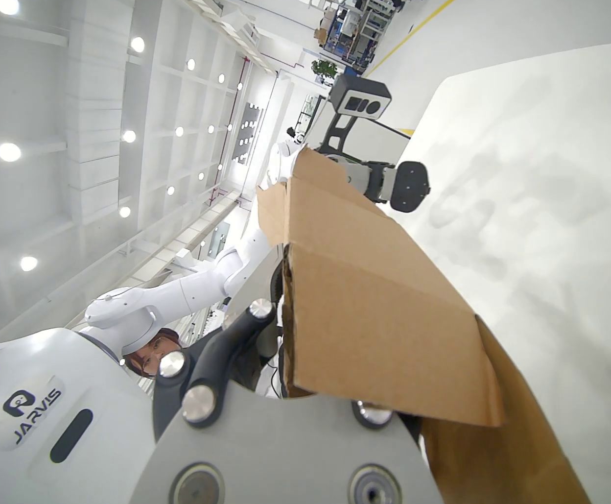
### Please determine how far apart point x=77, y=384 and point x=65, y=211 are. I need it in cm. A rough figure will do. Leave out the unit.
470

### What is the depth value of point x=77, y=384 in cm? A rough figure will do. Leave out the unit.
31

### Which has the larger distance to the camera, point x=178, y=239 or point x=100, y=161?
point x=178, y=239

